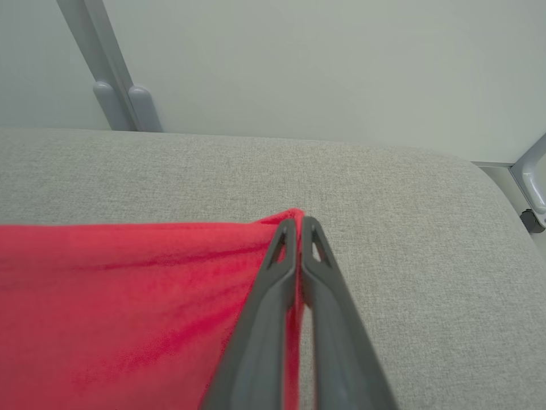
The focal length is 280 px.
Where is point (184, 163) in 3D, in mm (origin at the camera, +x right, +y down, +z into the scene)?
(-84, -39, 272)

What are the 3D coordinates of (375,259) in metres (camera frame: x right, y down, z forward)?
(0.082, 0.044, 0.222)

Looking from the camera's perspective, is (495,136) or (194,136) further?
(495,136)

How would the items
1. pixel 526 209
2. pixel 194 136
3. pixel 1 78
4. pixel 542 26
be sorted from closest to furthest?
pixel 194 136 < pixel 542 26 < pixel 1 78 < pixel 526 209

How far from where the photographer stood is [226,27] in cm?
46.1

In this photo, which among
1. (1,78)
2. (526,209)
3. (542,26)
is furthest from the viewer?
(526,209)

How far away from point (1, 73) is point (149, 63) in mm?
296

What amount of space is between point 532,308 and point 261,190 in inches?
9.79

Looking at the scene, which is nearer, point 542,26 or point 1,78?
point 542,26

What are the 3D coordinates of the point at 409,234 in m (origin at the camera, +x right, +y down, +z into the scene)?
(0.120, 0.026, 0.240)

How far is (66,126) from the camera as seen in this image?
2.093 feet

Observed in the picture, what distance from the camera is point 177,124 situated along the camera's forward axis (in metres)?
0.624

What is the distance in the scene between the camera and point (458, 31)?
0.457m

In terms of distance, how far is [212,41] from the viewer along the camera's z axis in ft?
1.577

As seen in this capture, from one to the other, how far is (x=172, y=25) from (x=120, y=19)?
0.081 m

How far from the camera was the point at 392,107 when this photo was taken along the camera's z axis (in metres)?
0.588

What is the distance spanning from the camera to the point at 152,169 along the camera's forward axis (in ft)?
0.867

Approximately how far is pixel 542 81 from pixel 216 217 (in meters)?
0.723

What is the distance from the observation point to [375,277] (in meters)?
0.213

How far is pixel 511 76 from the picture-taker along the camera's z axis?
1.717 feet

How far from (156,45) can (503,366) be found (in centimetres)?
61.2

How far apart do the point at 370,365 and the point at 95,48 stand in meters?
0.634

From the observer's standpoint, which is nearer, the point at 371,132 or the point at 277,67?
the point at 277,67
